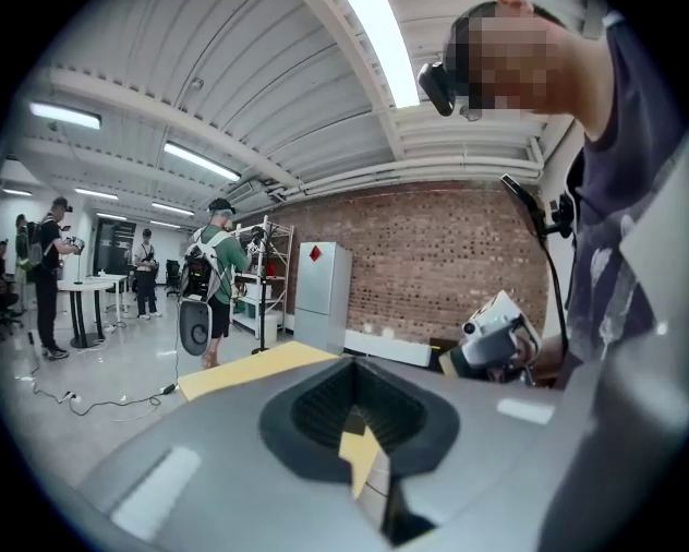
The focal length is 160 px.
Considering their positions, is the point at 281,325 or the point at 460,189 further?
the point at 281,325

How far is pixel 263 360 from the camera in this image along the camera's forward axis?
2.036ft

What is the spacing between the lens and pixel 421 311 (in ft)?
6.016

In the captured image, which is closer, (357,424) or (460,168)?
(357,424)

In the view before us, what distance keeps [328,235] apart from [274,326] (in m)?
1.659

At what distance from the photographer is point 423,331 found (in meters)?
1.803

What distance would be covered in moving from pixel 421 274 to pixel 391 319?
2.205 ft

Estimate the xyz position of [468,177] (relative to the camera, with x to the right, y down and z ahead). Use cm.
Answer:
(150.2, -120.9, 152.0)

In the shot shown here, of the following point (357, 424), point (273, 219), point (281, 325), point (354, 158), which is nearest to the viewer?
point (357, 424)

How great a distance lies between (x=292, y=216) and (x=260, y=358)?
281.6 centimetres

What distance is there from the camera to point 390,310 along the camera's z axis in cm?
202.0

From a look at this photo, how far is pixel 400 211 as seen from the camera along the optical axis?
2013 millimetres

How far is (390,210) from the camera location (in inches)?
81.76

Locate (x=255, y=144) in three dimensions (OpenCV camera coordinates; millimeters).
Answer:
(-1246, -1818, 1755)

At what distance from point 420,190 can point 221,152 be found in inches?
115.57

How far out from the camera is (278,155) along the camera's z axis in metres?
2.039

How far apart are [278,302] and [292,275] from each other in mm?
578

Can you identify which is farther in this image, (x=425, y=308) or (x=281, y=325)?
(x=281, y=325)

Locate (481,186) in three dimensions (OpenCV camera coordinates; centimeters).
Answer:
(168.6, -111.9, 150.6)

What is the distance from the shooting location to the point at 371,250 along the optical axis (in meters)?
2.189

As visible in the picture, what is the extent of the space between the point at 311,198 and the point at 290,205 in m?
0.544

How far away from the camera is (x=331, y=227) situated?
2.513m

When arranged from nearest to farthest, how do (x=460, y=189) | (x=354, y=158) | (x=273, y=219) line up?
(x=460, y=189) < (x=354, y=158) < (x=273, y=219)
